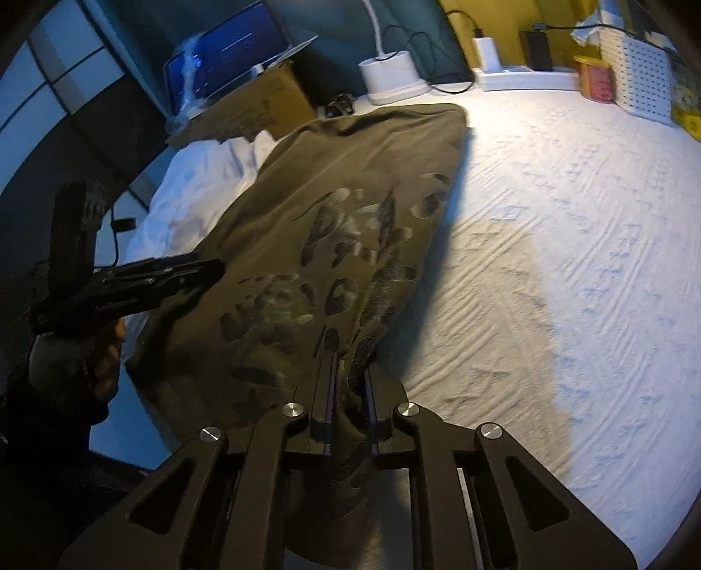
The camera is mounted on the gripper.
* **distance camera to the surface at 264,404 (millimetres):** 117
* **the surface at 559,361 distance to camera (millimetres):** 85
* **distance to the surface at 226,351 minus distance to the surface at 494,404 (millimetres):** 51
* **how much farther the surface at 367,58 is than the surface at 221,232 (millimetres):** 136
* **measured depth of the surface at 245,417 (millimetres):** 117
